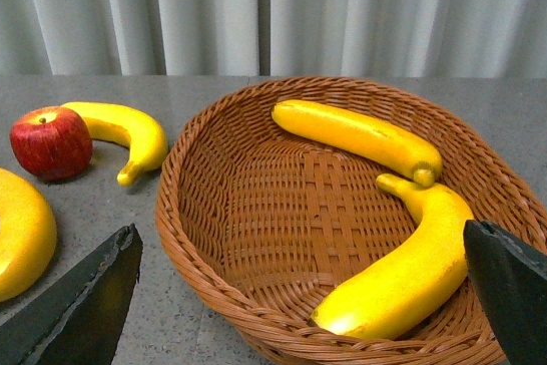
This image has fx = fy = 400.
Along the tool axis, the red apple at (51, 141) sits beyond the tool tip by 10 inches.
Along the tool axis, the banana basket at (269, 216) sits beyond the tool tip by 7 inches.
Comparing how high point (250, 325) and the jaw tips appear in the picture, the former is lower.
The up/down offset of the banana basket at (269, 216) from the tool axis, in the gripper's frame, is 6 inches down.
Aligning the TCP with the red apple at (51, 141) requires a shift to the left.
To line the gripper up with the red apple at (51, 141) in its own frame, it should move 8 inches left and 4 inches down.
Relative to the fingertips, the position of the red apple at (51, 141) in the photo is higher.
